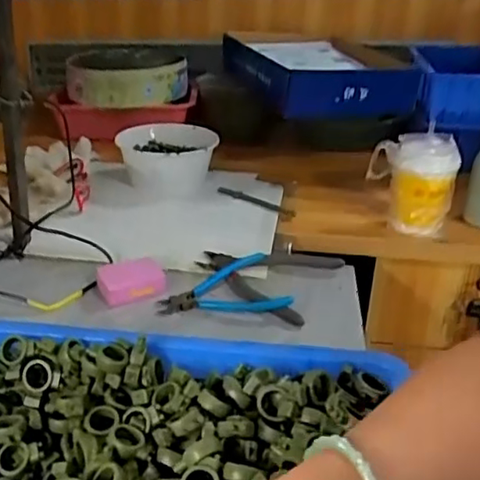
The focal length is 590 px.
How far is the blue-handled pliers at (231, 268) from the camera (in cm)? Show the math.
Opposite edges: (158, 302), (292, 300)
Real span across the view ≈ 16.3 cm
Span in pixels = √((292 - 158)² + (302 - 300)²) = 134 px
Depth = focal length × real span / span in pixels = 590 × 16.3 / 134 = 71.8 cm
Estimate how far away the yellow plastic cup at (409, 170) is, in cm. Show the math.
Opposite edges: (430, 119), (430, 236)
Real span across the view ≈ 16.2 cm
Span in pixels = 236 - 119 = 117 px
Depth = focal length × real span / span in pixels = 590 × 16.2 / 117 = 81.7 cm
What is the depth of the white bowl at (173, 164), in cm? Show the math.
Opposite edges: (114, 143), (219, 143)
Real span across the view ≈ 18.3 cm
Span in pixels = 219 - 114 = 105 px
Depth = focal length × real span / span in pixels = 590 × 18.3 / 105 = 102.8 cm
